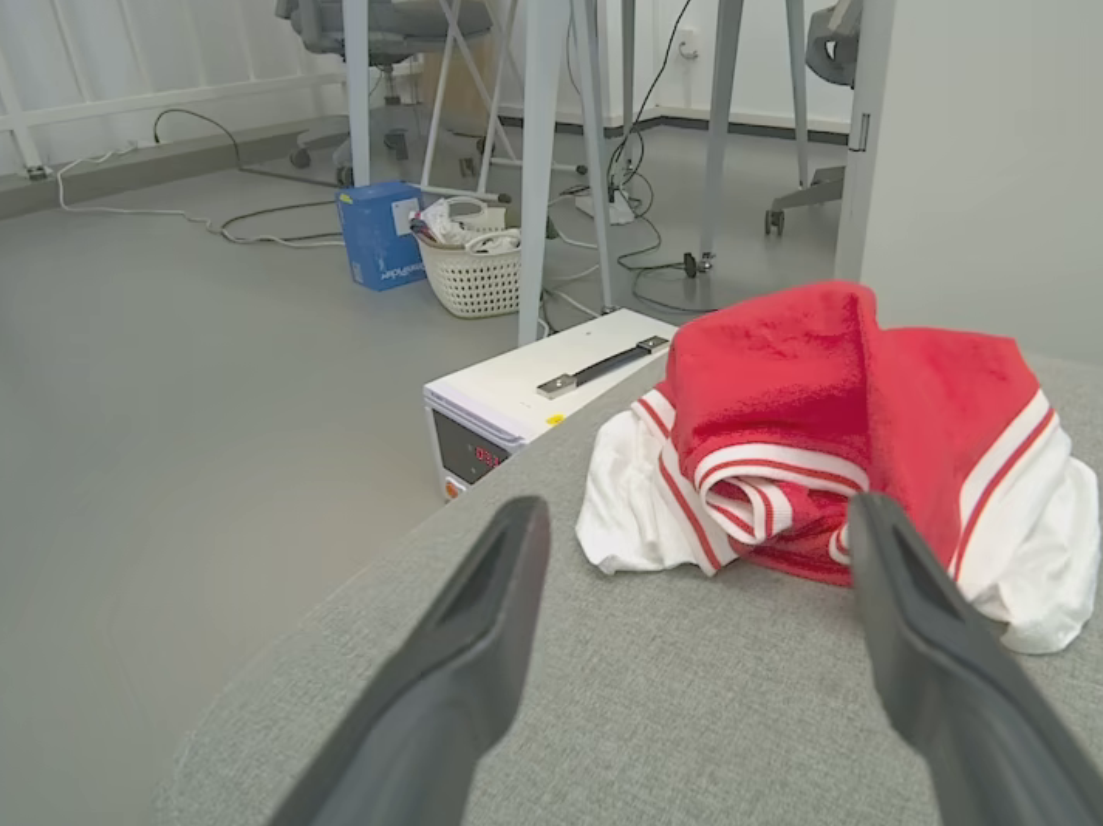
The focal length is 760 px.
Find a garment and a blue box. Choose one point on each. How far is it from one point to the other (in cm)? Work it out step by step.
Garment: at (809, 407), depth ≈ 29.6 cm
Blue box: at (376, 206), depth ≈ 154.9 cm
Gap in the image plane ≈ 83.5 cm
Depth gap = 154.9 − 29.6 = 125.3 cm
Straight-line distance = √(gap in the image plane² + depth gap²) = √(83.5² + 125.3²) = 150.6 cm
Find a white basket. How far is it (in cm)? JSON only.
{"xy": [472, 276], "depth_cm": 144.5}
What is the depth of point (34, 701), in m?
0.722
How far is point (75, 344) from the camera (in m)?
1.469
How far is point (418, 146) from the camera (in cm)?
241.3
